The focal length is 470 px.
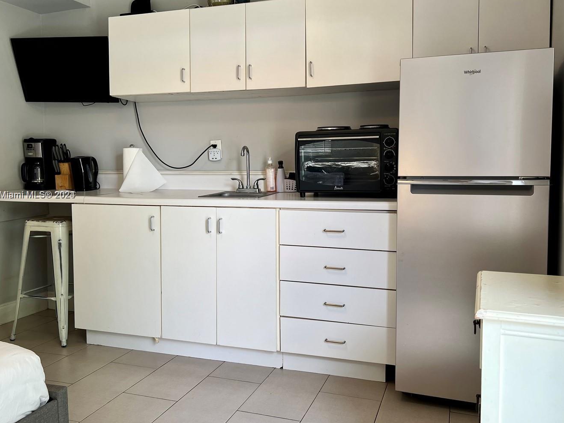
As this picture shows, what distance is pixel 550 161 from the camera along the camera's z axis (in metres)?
1.97

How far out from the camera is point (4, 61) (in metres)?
3.39

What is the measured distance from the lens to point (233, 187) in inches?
128

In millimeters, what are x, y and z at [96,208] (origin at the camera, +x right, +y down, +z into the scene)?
(-1117, -17, 2844)

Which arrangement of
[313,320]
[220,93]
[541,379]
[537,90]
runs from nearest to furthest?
[541,379], [537,90], [313,320], [220,93]

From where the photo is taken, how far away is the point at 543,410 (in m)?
1.12

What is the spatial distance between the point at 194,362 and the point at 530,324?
2042mm

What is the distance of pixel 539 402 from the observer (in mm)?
1125

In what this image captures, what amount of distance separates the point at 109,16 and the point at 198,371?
264 centimetres

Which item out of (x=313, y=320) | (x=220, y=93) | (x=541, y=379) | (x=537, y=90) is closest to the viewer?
(x=541, y=379)

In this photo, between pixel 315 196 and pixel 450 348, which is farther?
pixel 315 196

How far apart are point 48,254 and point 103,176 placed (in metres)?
0.83

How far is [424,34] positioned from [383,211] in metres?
0.96

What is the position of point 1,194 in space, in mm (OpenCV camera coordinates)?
(-1844, -114, 3098)

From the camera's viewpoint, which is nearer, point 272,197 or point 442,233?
point 442,233

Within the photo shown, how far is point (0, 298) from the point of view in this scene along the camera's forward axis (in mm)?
3440

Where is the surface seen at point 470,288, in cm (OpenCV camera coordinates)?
(83, 34, 210)

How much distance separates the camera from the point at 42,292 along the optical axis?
12.4 feet

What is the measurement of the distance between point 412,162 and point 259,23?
127cm

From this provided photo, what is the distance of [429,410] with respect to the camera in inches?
86.3

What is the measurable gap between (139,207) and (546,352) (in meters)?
2.22

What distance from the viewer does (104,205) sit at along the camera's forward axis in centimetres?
283

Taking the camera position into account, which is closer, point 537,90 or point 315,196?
point 537,90
